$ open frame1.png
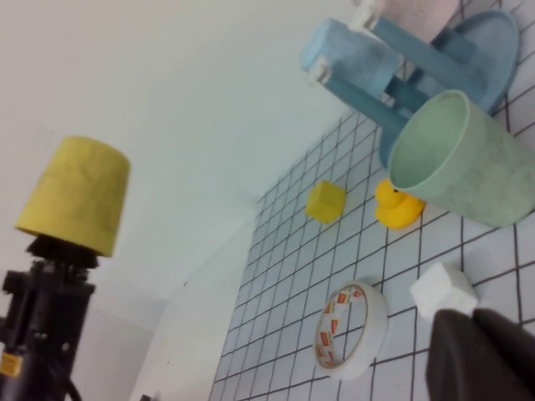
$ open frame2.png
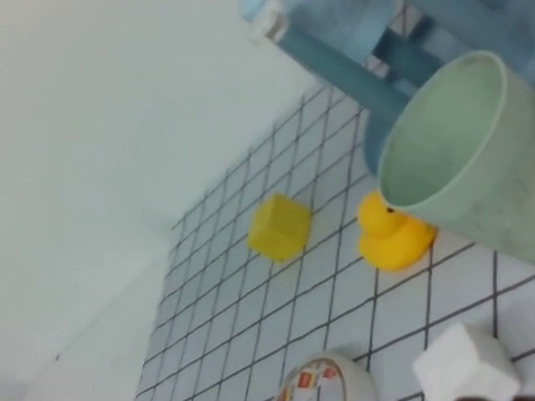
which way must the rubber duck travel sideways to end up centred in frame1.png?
left
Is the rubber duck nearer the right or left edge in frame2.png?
right
